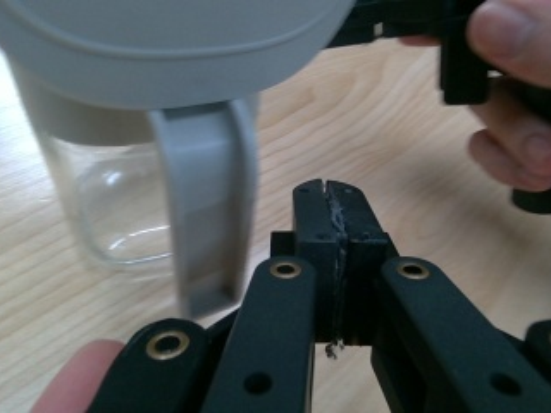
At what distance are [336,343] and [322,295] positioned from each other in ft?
0.04

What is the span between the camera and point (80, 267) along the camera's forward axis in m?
0.15

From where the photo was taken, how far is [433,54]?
0.36 m

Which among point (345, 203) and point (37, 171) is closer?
point (345, 203)

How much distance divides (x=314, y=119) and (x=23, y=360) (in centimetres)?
19.9

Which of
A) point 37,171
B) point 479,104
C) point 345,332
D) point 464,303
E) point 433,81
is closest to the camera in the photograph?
point 464,303

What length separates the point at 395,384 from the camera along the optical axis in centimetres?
7.0

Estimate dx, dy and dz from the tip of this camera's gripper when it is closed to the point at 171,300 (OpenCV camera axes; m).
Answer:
(-0.055, 0.030, 0.038)

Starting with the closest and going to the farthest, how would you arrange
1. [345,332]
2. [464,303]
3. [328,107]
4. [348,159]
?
[464,303] → [345,332] → [348,159] → [328,107]

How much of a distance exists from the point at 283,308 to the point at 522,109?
15.3cm

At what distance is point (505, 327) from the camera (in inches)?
6.56

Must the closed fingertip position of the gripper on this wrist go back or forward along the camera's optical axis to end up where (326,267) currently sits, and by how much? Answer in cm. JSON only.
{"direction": "back", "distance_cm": 3.2}

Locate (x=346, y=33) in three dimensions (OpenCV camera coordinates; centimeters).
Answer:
(2.9, -6.9, 14.8)

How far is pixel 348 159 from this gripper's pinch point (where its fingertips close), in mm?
126

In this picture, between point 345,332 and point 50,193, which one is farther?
point 50,193

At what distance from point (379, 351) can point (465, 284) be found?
0.407 feet

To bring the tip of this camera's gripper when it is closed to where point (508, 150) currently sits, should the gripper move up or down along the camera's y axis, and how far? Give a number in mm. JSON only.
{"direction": "up", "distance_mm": 33}

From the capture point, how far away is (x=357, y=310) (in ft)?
0.27

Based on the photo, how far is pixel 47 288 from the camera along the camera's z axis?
0.479 ft

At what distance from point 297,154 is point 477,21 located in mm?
121

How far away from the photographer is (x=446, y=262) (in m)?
0.19

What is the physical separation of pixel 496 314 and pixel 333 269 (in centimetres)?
13.4

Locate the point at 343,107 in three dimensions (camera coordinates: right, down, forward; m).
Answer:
(0.049, -0.071, 0.266)

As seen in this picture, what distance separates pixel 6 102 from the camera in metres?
0.21

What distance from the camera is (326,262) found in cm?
8.1

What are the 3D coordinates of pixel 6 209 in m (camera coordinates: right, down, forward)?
(-0.118, 0.001, 0.166)

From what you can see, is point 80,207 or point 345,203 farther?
point 80,207
